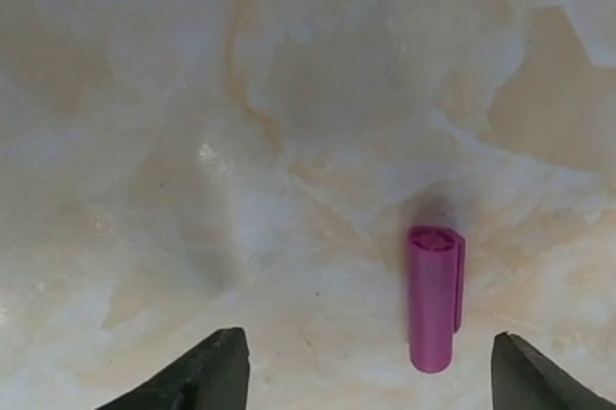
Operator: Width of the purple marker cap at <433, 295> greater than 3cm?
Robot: no
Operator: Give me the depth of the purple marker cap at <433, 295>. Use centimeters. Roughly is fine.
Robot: 16cm
